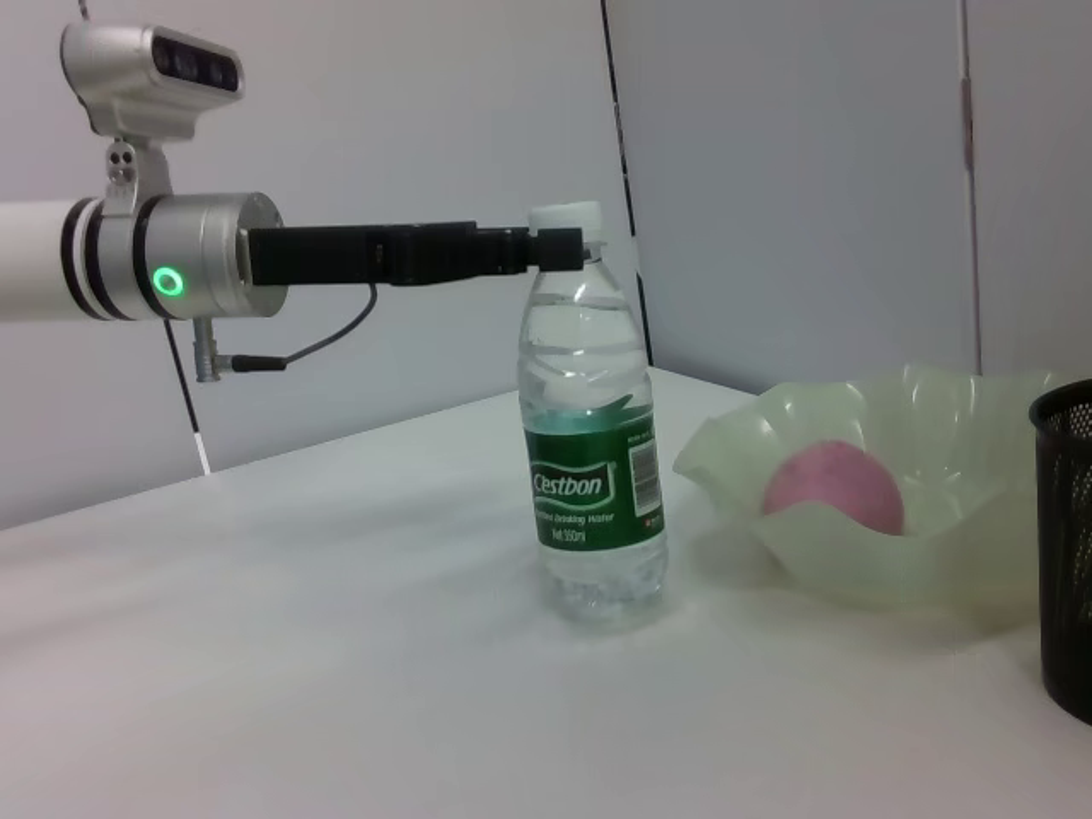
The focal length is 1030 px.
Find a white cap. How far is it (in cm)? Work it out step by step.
Pixel: (582, 214)
Endpoints: (529, 222), (601, 222)
Apparent size = 601 - 529 = 72 px
Real size ~ 3.0 cm
Depth = focal length * real size / apparent size = 1030 * 3.0 / 72 = 42.9 cm
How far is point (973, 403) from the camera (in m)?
0.56
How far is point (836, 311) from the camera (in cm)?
69.0
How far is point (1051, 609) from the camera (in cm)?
36.3
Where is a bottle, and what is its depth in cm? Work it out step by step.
Pixel: (586, 388)
Endpoints: (562, 205), (613, 618)
Apparent size = sqrt((613 - 562)**2 + (618 - 205)**2) = 416 px
Real size ~ 19.0 cm
Depth = focal length * real size / apparent size = 1030 * 19.0 / 416 = 47.0 cm
